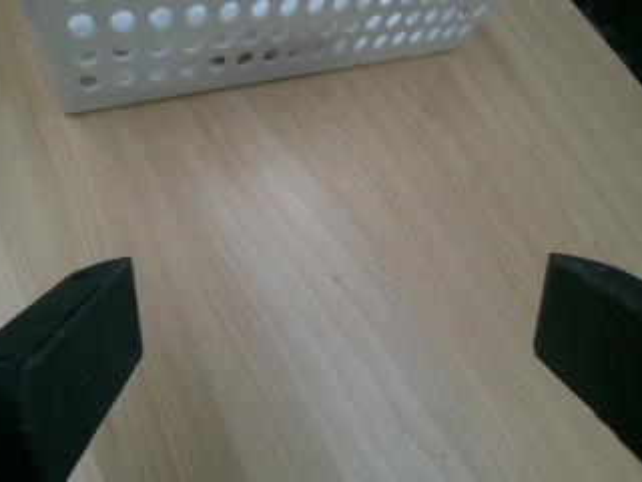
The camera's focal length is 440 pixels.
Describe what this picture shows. Two dark gripper fingers reach in from the left and right over a light wood-grain surface, with part of a white basket with rows of holes at the top.
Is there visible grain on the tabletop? Yes, there is.
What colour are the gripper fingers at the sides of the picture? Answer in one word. Black
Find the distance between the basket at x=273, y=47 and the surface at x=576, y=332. 195 mm
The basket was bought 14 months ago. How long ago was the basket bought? 14 months ago
